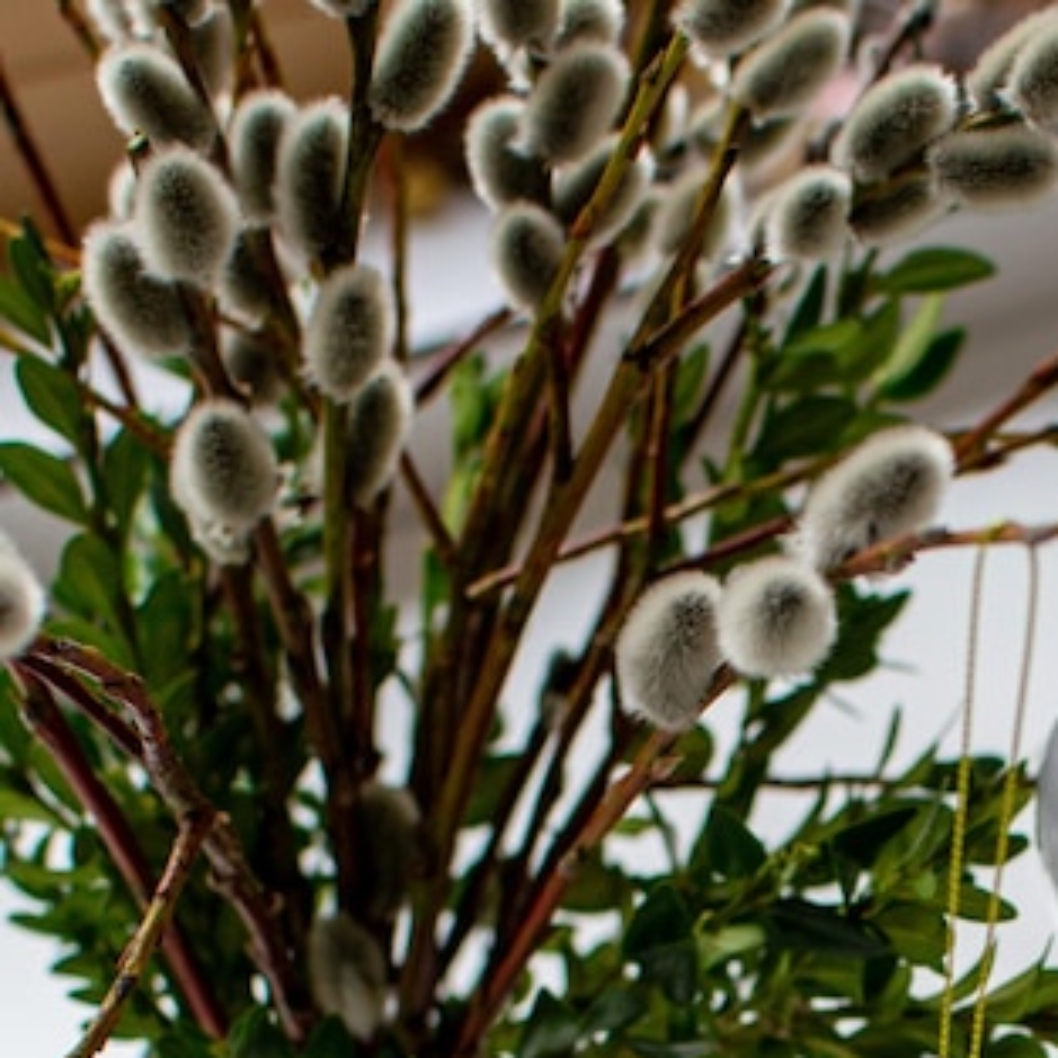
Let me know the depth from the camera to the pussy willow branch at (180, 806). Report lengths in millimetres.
Roughly 733 mm from the viewpoint.
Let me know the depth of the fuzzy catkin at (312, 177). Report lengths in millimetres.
Roughly 741 mm from the viewpoint.
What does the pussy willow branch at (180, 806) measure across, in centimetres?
Somewhere near 0.5 cm.
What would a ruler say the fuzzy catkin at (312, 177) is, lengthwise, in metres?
0.024 m.
